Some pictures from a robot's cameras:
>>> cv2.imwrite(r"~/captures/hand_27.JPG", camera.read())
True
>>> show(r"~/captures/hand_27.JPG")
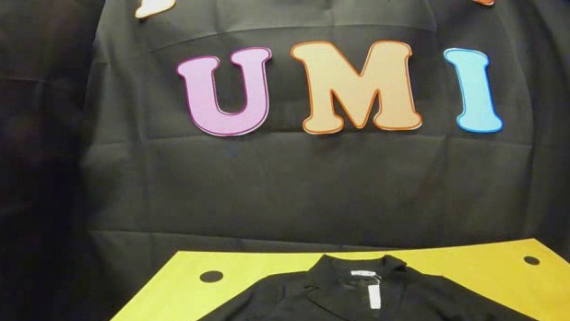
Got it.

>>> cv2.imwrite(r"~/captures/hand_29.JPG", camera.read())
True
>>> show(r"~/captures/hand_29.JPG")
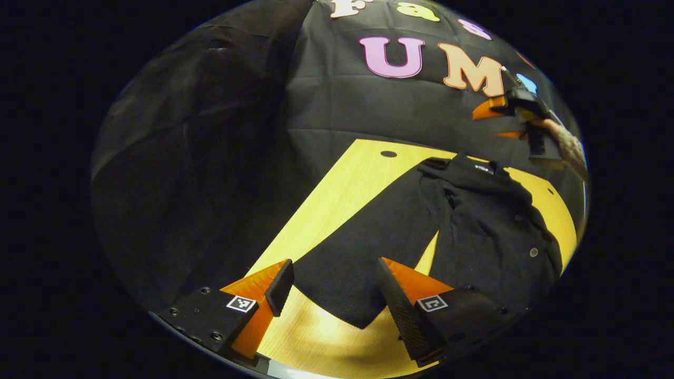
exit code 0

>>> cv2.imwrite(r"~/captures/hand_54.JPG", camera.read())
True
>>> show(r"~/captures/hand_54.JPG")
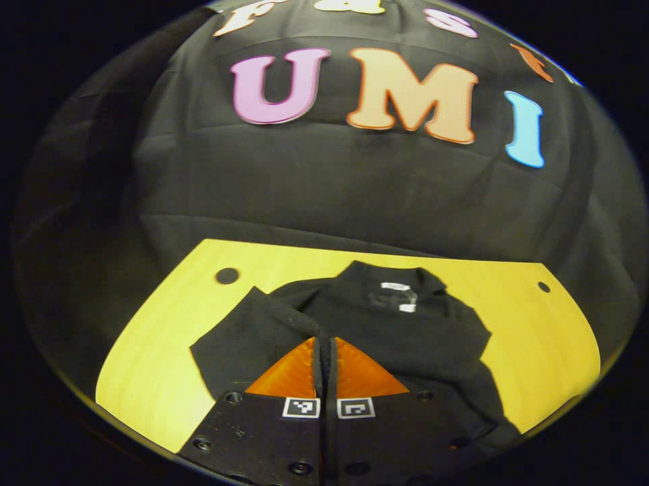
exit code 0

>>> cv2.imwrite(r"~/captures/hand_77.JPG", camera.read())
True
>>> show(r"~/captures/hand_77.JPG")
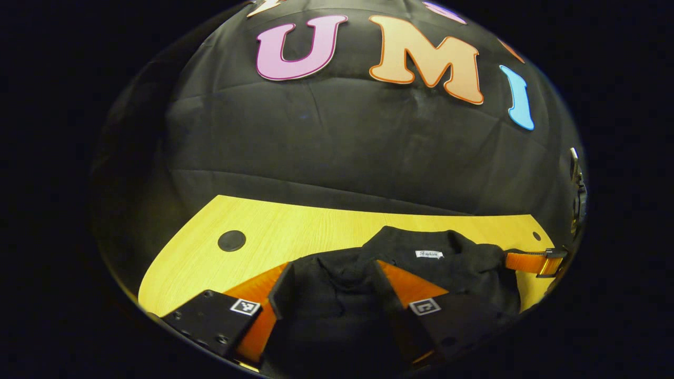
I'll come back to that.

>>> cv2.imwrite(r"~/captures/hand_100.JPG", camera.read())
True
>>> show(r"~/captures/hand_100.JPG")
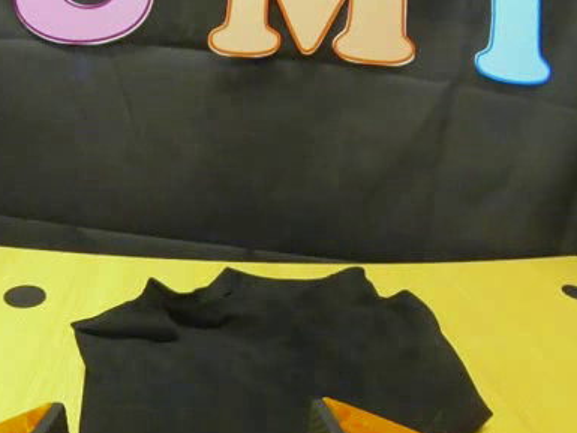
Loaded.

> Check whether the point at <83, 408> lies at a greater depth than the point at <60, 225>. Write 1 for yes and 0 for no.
0
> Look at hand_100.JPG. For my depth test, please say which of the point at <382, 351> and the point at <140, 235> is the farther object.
The point at <140, 235>
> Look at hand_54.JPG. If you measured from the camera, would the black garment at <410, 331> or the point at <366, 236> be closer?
The black garment at <410, 331>
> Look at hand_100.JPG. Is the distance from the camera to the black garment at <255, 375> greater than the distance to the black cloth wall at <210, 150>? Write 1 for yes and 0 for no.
0
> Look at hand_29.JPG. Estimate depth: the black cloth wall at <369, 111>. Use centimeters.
~67.2 cm
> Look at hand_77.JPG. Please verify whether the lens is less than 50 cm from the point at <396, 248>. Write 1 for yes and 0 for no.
1
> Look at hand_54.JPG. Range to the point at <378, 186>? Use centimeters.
~52.4 cm
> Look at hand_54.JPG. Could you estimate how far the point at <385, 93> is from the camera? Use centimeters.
~38.2 cm
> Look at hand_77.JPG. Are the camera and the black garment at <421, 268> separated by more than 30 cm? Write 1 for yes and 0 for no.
0
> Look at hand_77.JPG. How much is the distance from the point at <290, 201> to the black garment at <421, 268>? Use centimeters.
~39.8 cm
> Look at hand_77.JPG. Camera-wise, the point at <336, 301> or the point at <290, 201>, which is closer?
The point at <336, 301>
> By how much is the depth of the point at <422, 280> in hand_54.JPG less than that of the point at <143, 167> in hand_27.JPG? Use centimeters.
50.3 cm
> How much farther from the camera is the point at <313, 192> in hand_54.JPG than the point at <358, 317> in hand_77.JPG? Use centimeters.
43.2 cm
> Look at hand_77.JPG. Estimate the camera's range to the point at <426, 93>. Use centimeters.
~29.7 cm
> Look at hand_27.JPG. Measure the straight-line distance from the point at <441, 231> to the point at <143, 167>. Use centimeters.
~95.8 cm
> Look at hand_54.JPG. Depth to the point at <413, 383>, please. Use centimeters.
~18.9 cm
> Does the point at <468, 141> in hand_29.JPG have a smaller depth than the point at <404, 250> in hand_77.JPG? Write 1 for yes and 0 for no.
0
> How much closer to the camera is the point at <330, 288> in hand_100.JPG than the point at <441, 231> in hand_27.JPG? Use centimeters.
16.8 cm
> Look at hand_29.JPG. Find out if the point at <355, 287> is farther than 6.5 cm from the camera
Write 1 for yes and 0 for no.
1
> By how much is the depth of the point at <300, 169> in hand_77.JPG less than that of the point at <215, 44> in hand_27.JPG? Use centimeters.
39.8 cm
